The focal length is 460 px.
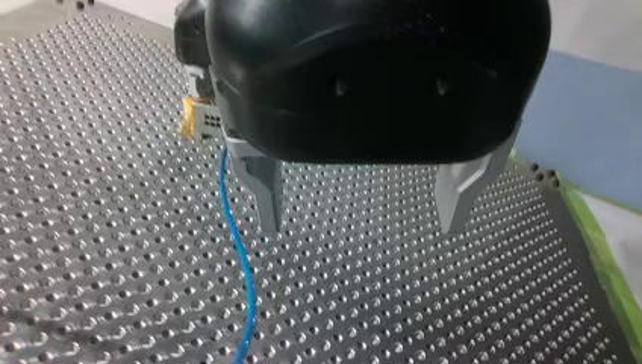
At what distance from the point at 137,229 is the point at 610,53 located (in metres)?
1.06

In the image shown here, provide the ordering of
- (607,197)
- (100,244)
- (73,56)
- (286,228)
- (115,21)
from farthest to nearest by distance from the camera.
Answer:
(607,197) > (115,21) > (73,56) > (286,228) > (100,244)

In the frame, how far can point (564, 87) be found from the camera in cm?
95.7

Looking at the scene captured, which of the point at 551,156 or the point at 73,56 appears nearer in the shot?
the point at 73,56

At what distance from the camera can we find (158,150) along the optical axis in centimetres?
47.1

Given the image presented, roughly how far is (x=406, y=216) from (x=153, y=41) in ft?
1.44

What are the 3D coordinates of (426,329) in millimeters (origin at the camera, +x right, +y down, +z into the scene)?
(89, 121, 406)

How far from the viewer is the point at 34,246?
33.6 cm

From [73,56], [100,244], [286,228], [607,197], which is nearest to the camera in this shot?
[100,244]

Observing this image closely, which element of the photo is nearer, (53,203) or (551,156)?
(53,203)

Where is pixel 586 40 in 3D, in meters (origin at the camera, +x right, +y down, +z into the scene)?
(0.588, -0.340, 1.037)

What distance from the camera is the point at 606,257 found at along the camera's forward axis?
0.61 m

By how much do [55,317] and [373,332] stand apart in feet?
0.76

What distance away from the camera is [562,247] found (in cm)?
59.2

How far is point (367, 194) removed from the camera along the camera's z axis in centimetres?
53.6

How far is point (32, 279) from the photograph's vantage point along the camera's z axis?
0.32 m

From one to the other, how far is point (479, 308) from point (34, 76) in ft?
1.72

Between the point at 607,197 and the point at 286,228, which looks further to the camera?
the point at 607,197

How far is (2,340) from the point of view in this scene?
0.28m

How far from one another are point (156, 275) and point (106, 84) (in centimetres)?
29.2

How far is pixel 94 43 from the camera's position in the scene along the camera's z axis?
1.977 ft

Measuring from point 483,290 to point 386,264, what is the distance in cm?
10.7

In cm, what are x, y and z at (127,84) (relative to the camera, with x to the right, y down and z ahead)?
(-23.5, -12.8, 55.1)
